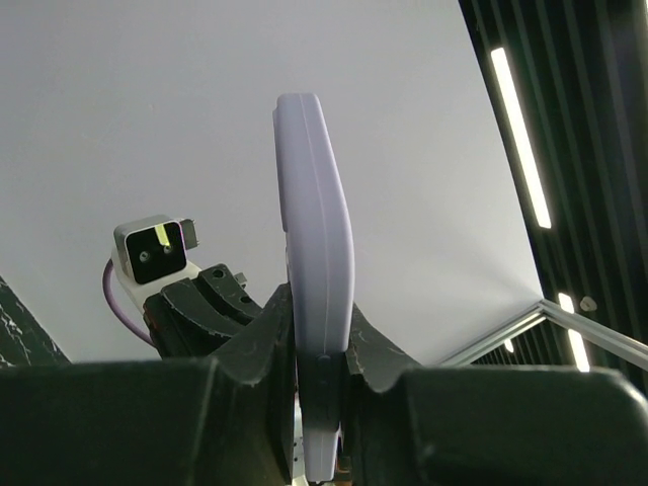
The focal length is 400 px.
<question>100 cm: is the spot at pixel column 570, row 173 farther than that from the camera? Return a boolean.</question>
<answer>true</answer>
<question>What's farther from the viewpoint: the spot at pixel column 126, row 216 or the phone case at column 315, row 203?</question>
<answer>The spot at pixel column 126, row 216, by depth.</answer>
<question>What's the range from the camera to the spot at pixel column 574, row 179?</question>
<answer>Roughly 220.3 cm from the viewpoint.</answer>
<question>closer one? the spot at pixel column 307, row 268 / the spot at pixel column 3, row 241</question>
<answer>the spot at pixel column 307, row 268</answer>
